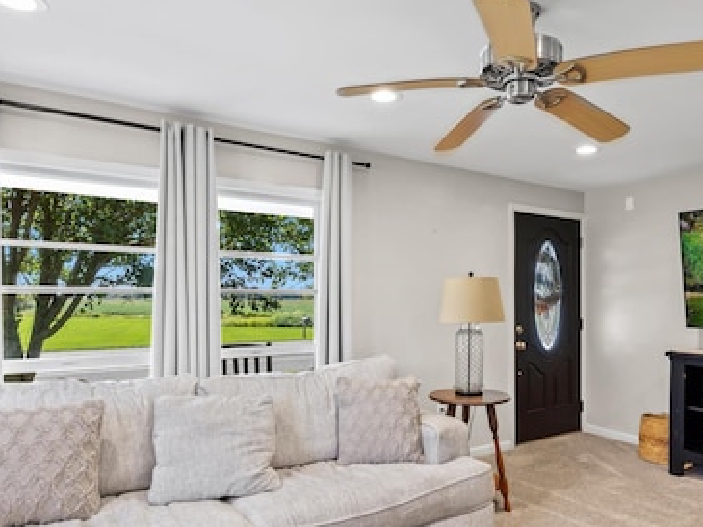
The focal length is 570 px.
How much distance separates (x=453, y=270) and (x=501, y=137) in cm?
124

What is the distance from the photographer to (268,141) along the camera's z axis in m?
3.80

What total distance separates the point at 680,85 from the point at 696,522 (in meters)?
2.49

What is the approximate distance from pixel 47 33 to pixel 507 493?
3.34 metres

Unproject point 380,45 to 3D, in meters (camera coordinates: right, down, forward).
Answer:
(0.14, -0.93, 2.46)

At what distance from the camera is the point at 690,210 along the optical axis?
4.39 meters

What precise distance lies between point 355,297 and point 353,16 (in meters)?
2.18

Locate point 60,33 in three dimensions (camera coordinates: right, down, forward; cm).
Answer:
(-118, -95, 252)

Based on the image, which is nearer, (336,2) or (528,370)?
(336,2)

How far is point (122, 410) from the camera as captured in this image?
273cm

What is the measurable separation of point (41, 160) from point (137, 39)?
1.02 metres

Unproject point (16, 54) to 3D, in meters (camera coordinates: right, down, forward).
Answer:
(-1.48, -0.93, 2.75)

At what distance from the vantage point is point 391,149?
4.09 metres

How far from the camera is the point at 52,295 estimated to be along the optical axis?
10.6 feet

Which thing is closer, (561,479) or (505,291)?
(561,479)

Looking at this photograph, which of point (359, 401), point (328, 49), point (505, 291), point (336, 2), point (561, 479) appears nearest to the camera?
point (336, 2)

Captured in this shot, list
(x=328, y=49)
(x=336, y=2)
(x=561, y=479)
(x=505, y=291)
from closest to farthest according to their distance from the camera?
(x=336, y=2)
(x=328, y=49)
(x=561, y=479)
(x=505, y=291)

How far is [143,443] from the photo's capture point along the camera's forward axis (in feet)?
8.80

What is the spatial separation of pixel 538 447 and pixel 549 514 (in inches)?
59.7

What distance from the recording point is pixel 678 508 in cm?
333

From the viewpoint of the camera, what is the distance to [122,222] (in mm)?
3423

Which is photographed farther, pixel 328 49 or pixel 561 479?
pixel 561 479

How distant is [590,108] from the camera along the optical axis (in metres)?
2.11
